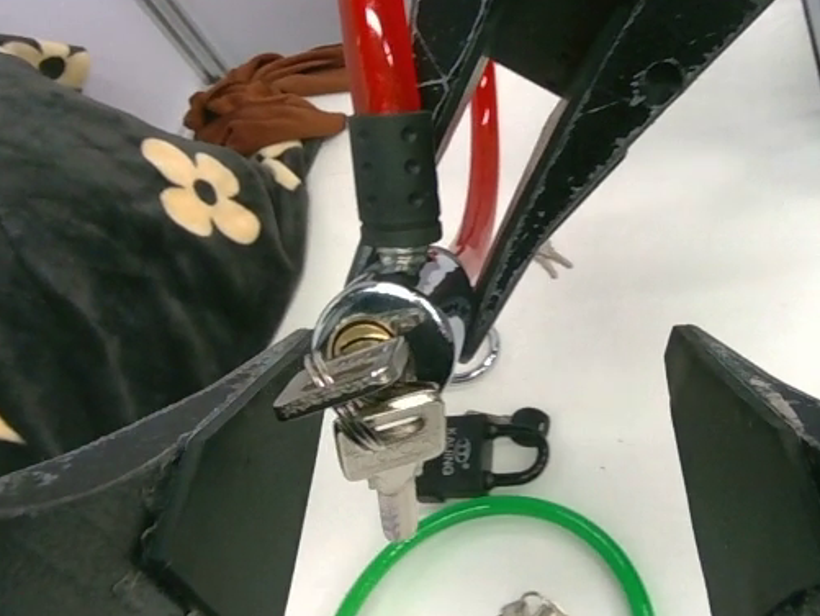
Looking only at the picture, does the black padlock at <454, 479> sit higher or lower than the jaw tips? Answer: lower
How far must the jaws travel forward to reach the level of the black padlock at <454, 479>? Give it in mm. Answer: 95 mm
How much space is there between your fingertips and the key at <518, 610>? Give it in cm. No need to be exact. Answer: 32 cm
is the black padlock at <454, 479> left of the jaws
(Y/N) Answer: Y
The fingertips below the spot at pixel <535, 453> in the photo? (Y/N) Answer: N
